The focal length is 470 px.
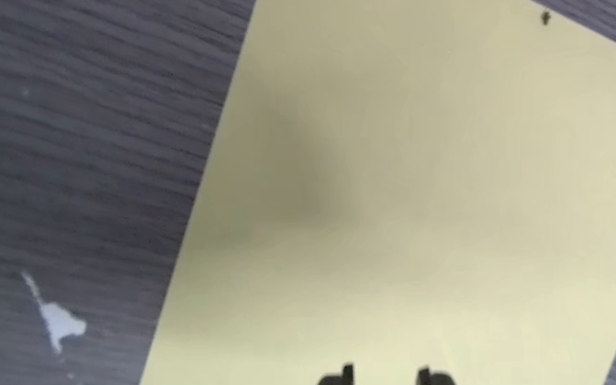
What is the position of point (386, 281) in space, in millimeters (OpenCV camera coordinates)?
(23, 23, 135)

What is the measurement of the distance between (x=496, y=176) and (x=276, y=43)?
0.071 meters

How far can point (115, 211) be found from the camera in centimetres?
12.0

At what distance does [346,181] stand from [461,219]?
0.036m

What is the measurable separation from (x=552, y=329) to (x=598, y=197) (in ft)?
0.139

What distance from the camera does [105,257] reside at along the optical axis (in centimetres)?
12.3

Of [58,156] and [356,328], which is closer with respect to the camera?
[58,156]

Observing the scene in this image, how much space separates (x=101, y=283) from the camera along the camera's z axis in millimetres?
125

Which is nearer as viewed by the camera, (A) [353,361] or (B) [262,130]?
(B) [262,130]

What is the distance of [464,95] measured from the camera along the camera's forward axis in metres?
0.123

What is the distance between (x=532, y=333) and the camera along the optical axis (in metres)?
0.146

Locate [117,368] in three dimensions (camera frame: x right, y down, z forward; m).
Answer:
(-0.047, 0.041, 0.131)

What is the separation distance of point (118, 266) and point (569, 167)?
12.6 cm

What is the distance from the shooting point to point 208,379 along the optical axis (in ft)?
0.443

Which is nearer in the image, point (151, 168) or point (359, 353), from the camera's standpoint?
point (151, 168)

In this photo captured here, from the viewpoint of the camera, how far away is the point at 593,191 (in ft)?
0.446

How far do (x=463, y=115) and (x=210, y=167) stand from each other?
0.068 meters

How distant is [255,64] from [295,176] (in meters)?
0.028

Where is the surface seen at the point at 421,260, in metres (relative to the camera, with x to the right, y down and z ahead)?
(0.033, 0.018, 0.134)

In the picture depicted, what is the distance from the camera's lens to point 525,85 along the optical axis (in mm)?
124

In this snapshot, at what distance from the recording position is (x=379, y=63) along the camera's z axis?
0.118 metres
